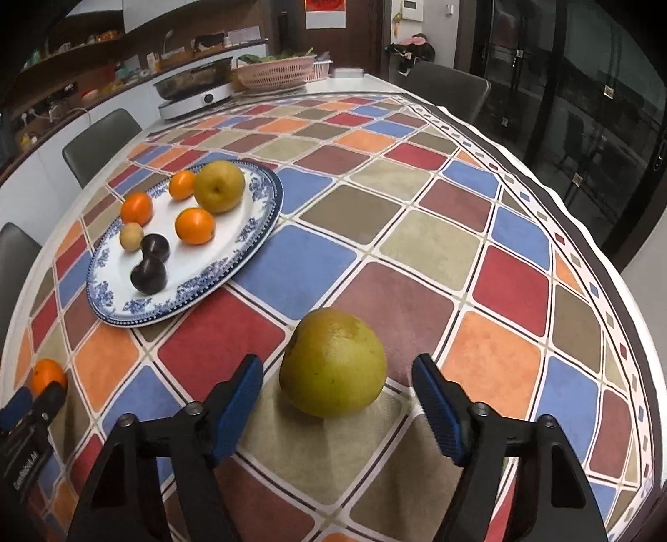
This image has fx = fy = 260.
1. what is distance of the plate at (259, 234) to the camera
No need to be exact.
18 cm
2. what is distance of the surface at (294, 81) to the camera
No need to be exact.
53 cm
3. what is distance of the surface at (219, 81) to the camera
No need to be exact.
50 cm
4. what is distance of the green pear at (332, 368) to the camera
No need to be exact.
9 cm
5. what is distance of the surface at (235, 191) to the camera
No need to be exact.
20 cm
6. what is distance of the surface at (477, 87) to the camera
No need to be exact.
41 cm
